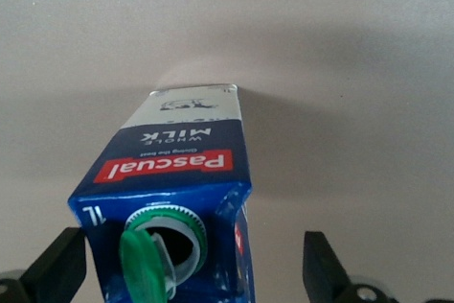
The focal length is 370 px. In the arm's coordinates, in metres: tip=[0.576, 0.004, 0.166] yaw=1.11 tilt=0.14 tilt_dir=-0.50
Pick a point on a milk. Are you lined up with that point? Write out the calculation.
Milk: pixel (178, 164)
Where the gripper would land: (195, 251)
Offset right in the image ~ -0.007 m
Offset up in the image ~ 0.039 m
Image right, in the arm's axes = (cos(yaw), sin(yaw)) = (cos(1.11), sin(1.11)) = (0.445, 0.896)
Image up, in the arm's axes = (-sin(yaw), cos(yaw)) = (-0.896, 0.445)
Move = offset right * image right + offset up * image up = -0.007 * (0.445, 0.896) + 0.039 * (-0.896, 0.445) = (-0.038, 0.011) m
Goal = tip + move = (0.576, 0.004) + (-0.038, 0.011) = (0.538, 0.015) m
Length of the move = sqrt((-0.038)**2 + 0.011**2) = 0.040 m
Lined up (within 0.02 m)? 0.040 >= 0.02, so no
